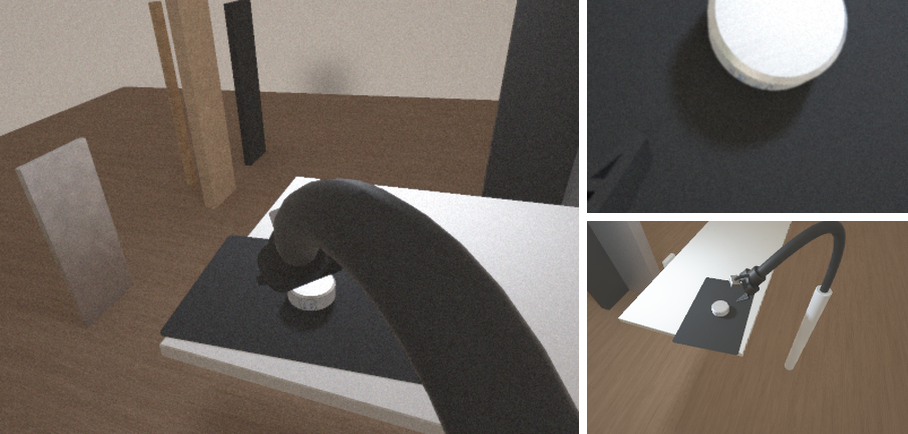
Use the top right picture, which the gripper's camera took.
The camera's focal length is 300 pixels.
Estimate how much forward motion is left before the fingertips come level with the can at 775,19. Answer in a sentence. Measured along the approach axis, the fingertips are short of the can at 775,19 by 4.1 in.
